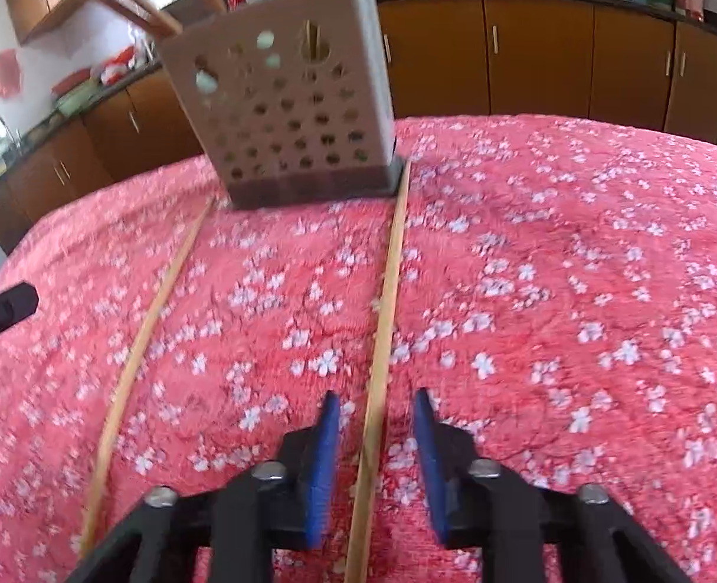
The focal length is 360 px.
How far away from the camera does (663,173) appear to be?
0.684ft

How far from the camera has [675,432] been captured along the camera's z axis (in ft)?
0.307

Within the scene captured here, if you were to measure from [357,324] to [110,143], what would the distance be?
1.989m

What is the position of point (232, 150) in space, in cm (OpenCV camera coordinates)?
(-8.6, -9.6, 22.4)

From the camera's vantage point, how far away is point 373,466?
0.392 ft

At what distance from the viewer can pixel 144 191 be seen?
0.349 meters

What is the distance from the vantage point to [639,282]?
147 millimetres

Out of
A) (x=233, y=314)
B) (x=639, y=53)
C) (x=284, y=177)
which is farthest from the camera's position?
(x=639, y=53)

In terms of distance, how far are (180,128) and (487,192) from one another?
1624 millimetres

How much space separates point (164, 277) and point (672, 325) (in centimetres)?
30.0

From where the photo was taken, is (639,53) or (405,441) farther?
(639,53)

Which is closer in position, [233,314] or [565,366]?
[565,366]

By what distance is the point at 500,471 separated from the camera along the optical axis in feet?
0.233

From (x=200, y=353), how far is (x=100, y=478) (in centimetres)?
9.0

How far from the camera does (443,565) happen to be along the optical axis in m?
0.091

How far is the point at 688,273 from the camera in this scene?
141 millimetres

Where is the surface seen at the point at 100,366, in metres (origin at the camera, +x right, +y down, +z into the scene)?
(-0.162, 0.044, 0.182)
